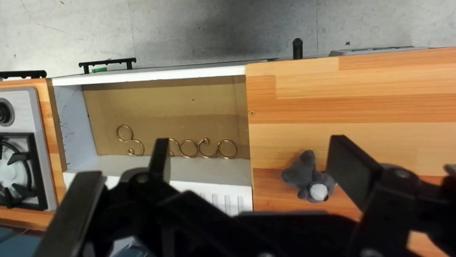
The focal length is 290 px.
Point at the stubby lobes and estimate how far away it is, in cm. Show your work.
Location: (308, 159)
Edges: (294, 161), (327, 199)
Size in the image = √((327 - 294)² + (199 - 161)²) = 50 px
Physical size ≈ 5.8 cm
Distance = focal length × physical size / size in the image = 290 × 5.8 / 50 = 33.6 cm
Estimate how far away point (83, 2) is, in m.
1.12
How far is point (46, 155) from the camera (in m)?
0.51
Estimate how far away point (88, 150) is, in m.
0.57
